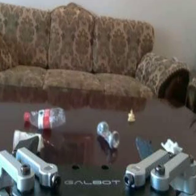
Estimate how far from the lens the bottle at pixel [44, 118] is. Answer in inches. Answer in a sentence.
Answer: The distance between the lens and the bottle at pixel [44, 118] is 36.6 in.
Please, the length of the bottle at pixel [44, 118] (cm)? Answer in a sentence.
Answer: Measured end to end, the bottle at pixel [44, 118] is approximately 20.5 cm.
